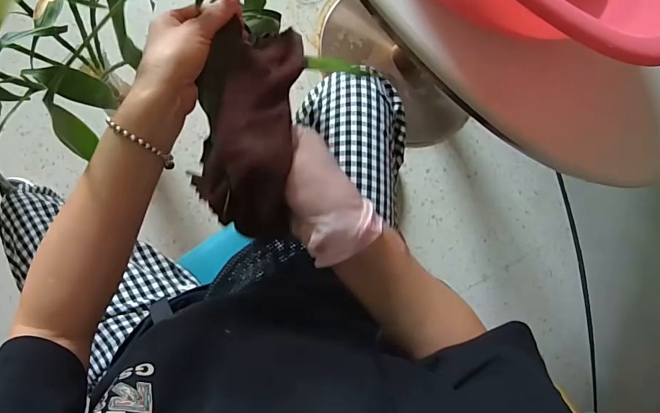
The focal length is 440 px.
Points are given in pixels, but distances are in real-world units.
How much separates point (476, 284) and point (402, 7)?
0.97m

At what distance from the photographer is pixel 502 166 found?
1171mm

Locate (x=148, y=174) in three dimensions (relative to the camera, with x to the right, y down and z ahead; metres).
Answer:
(-0.133, -0.024, 0.307)

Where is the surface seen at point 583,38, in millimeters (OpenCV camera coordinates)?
(141, -85, 197)

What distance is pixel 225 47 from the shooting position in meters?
0.33

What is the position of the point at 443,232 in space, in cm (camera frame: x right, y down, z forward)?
(30.4, 6.8, 114.8)

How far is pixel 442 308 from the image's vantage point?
35.8 cm

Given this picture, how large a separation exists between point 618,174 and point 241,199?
384 mm

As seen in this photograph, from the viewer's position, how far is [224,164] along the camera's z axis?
1.024 ft

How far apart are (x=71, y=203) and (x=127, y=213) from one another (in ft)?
0.14

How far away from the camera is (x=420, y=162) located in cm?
113.0

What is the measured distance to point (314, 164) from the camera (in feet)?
1.05

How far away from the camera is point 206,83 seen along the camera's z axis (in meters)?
0.33

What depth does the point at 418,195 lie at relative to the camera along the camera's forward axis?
3.686 ft

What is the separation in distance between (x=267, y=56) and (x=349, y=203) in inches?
5.58

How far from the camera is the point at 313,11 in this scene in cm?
108.1
